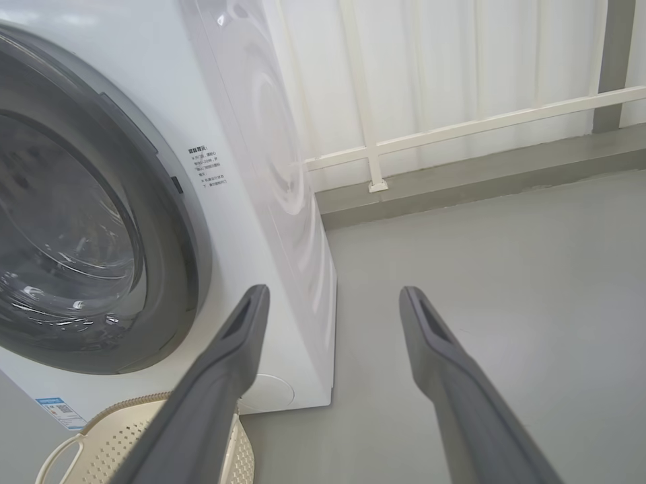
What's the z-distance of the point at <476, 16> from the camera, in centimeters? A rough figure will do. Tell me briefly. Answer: 116 cm from the camera.
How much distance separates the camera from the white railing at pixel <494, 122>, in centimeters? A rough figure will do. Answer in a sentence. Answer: The camera is 128 cm from the white railing at pixel <494, 122>.
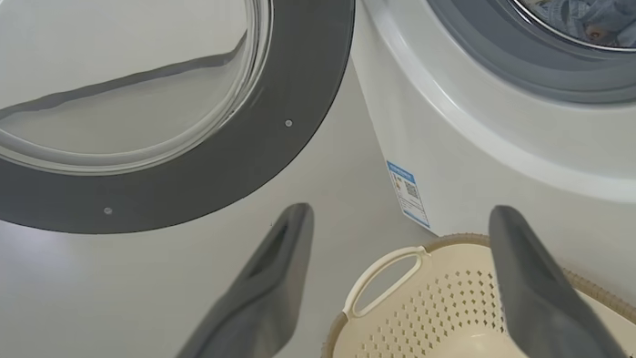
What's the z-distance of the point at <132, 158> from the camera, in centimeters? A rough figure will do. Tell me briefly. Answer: 48 cm from the camera.
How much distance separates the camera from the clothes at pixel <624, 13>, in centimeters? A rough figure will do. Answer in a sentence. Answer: The camera is 41 cm from the clothes at pixel <624, 13>.
